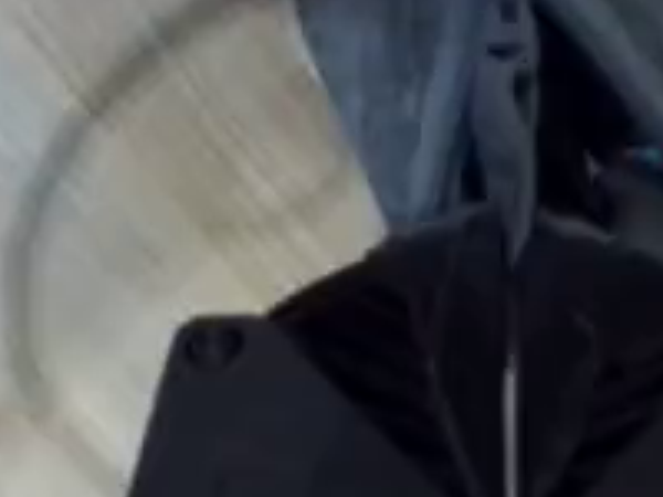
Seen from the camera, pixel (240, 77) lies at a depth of 290 millimetres.
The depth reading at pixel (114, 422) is 315 millimetres.
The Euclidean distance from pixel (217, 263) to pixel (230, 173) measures 22 millimetres.
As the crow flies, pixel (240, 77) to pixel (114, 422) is 92 millimetres.
